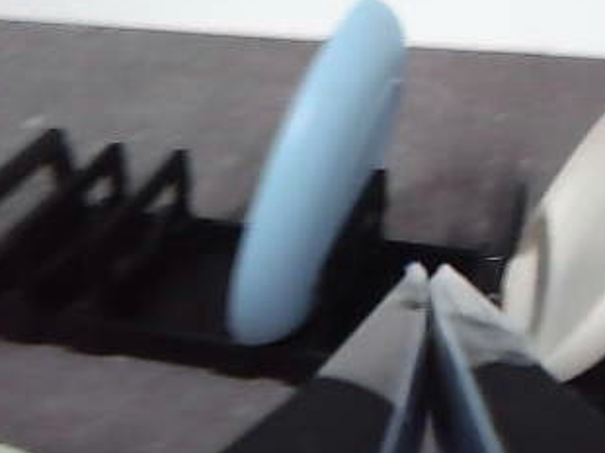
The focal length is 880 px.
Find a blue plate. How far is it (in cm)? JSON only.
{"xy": [330, 143], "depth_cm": 38.0}
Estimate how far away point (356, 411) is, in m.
0.09
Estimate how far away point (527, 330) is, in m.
0.42
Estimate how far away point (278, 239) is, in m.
0.39
